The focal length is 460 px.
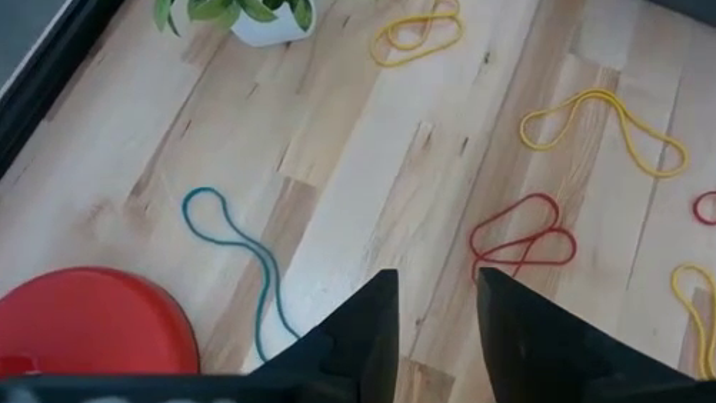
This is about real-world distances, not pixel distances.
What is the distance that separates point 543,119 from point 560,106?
0.02 meters

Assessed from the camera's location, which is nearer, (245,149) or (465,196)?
(465,196)

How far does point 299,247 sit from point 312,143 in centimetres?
8.0

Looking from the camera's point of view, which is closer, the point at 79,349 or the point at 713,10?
the point at 79,349

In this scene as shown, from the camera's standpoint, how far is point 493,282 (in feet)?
0.31

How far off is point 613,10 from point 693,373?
11.17 inches

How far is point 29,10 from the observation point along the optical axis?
0.45 metres

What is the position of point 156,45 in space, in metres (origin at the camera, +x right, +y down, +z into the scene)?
(-0.162, -0.127, 0.391)

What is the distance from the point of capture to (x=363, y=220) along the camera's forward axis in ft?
1.08

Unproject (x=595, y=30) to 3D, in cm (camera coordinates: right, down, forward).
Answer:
(19.3, -13.9, 36.1)

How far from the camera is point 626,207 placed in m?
0.31

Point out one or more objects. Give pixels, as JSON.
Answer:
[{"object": "red band", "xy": [525, 237]}]

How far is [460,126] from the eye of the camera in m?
0.35

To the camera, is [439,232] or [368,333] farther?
[439,232]

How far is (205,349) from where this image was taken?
1.030 feet

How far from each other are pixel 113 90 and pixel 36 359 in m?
0.20

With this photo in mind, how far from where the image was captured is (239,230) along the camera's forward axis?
337 mm

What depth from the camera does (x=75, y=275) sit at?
0.31 meters
